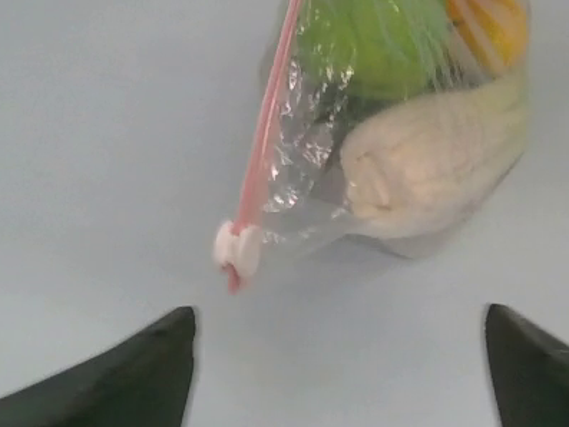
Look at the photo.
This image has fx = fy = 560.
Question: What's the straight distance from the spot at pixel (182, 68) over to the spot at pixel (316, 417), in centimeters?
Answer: 32.3 cm.

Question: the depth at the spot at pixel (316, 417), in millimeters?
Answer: 426 mm.

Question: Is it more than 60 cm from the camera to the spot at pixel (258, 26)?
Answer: No.

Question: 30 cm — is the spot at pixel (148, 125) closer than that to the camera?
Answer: No.

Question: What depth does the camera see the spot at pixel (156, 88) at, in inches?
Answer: 20.6 in.

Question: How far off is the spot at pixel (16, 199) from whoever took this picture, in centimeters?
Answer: 53.9 cm.

